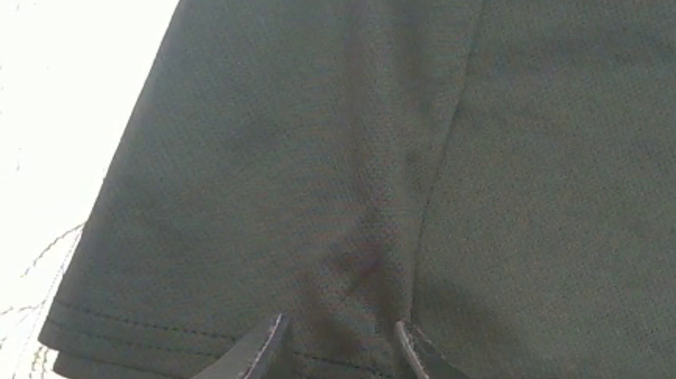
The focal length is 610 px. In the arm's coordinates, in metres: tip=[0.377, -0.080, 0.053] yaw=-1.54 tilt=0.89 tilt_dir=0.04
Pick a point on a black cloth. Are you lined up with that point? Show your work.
Black cloth: at (534, 119)
Spot straight below the gripper: (341, 319)
Offset right in the picture: about 0.058 m
Offset up in the picture: about 0.061 m
Picture right, in the arm's axes = (cos(yaw), sin(yaw)) = (cos(-1.54), sin(-1.54)) = (0.031, -1.000)
Picture up, in the arm's axes = (-sin(yaw), cos(yaw)) = (1.000, 0.031)
Move = offset right * picture right + offset up * picture up = 0.058 * (0.031, -1.000) + 0.061 * (1.000, 0.031) = (0.063, -0.056) m
Goal = tip + move = (0.377, -0.080) + (0.063, -0.056) = (0.440, -0.136) m
Distance to move = sqrt(0.063^2 + (-0.056)^2) = 0.084 m
Lined up (within 0.02 m)? 0.084 >= 0.02, so no
